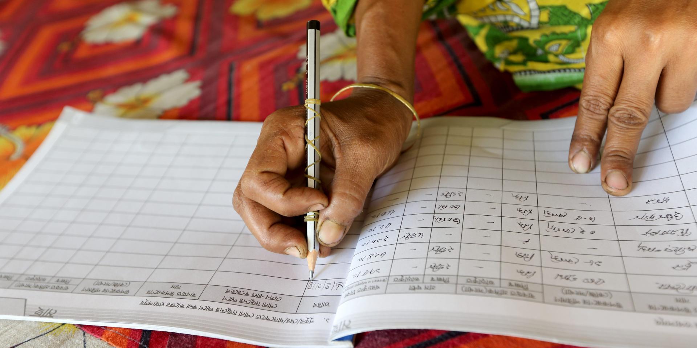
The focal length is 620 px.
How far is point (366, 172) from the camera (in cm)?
38.7
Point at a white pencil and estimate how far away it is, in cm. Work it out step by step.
Location: (312, 137)
Opposite edges: (312, 279), (313, 20)
Size in pixels = √((313 − 312)² + (279 − 20)²) = 259 px
Real size ≈ 15.6 cm
Depth = focal length × real size ÷ size in pixels = 620 × 15.6 ÷ 259 = 37.3 cm
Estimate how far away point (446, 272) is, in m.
0.34
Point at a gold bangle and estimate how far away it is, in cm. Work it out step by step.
Location: (390, 93)
Opposite edges: (350, 84), (420, 120)
Size in pixels = √((420 − 350)² + (120 − 84)²) = 79 px
Real size ≈ 5.4 cm
Depth = focal length × real size ÷ size in pixels = 620 × 5.4 ÷ 79 = 42.4 cm
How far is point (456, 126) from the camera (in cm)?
47.2
